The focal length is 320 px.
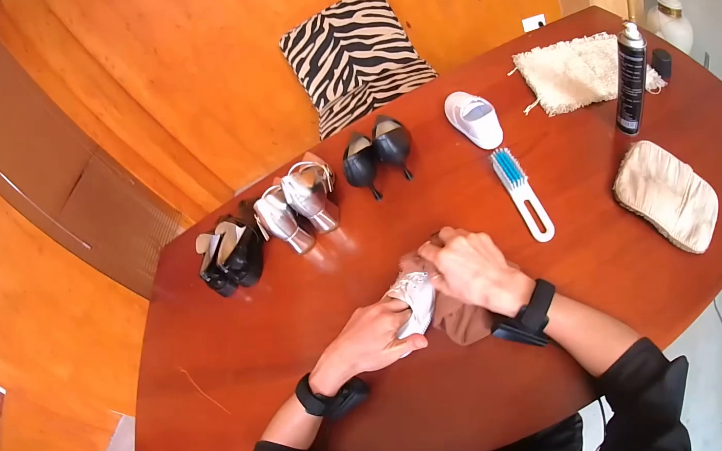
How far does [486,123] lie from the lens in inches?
19.37

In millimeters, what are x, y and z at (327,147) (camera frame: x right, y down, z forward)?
(-79, -186, 735)

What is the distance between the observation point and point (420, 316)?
1.226ft

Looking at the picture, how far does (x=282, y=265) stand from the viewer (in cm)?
68.0

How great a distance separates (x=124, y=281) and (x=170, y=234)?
52.0 centimetres

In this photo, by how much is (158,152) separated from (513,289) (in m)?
2.031

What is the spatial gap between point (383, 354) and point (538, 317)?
170mm

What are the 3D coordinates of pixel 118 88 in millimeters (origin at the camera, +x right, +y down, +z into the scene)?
(-1455, -807, 1340)

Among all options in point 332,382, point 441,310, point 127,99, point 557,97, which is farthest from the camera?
point 127,99

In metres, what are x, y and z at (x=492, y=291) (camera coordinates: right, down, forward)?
(0.137, 0.070, 0.301)

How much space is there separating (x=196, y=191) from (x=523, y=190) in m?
2.043

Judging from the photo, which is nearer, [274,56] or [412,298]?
[412,298]

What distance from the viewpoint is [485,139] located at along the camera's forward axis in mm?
506

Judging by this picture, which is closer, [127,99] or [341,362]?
[341,362]

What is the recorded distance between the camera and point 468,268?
1.042 feet

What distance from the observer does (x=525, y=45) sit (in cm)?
58.9

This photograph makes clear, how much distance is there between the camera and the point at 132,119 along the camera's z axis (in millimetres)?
1445

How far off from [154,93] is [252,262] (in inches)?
59.23

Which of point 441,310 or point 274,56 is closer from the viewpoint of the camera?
point 441,310

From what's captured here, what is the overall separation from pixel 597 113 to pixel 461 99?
274mm

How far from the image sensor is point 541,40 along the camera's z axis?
1.863 feet

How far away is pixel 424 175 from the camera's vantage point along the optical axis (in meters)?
0.562

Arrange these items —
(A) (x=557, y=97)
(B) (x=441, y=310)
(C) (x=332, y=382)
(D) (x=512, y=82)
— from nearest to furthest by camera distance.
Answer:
(C) (x=332, y=382) → (B) (x=441, y=310) → (A) (x=557, y=97) → (D) (x=512, y=82)
